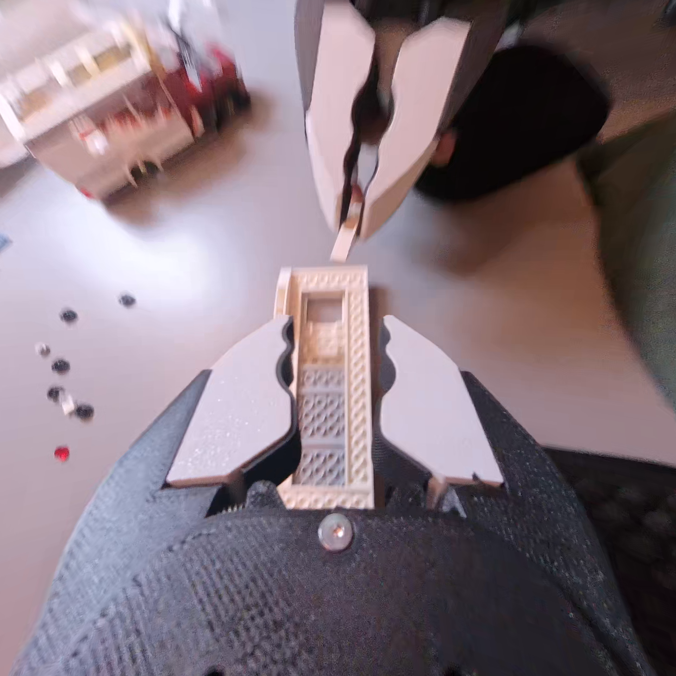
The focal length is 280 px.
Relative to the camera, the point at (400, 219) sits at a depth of 0.236 m.
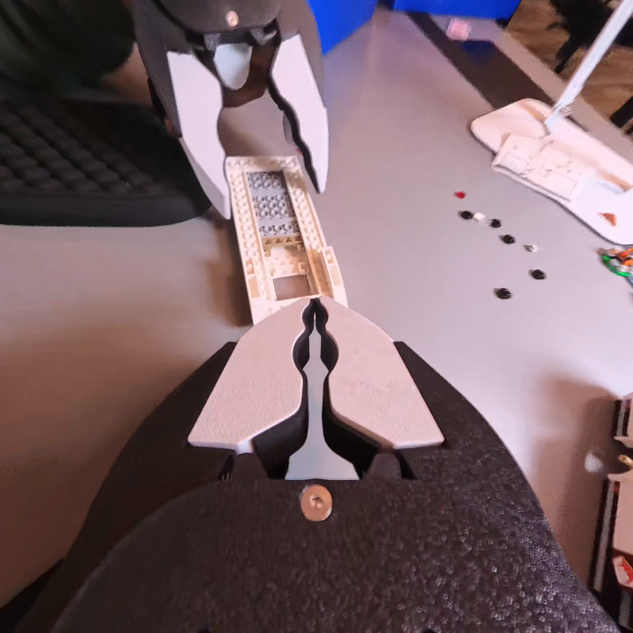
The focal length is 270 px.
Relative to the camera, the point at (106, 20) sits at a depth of 0.199 m.
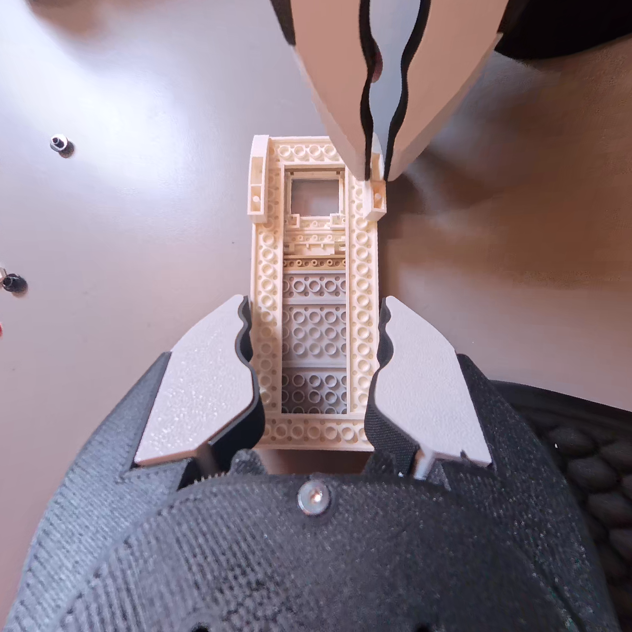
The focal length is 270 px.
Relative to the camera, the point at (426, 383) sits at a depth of 0.079 m.
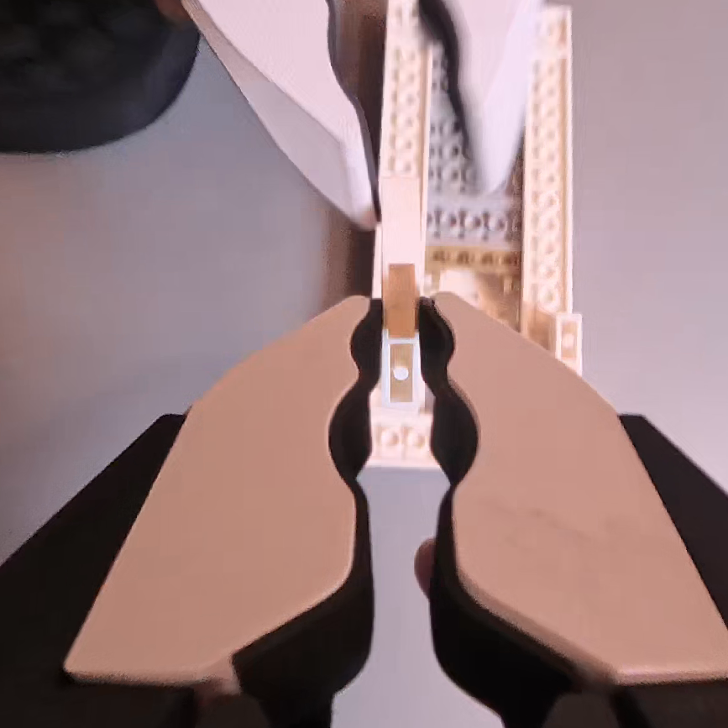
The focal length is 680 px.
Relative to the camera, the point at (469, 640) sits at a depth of 0.071 m.
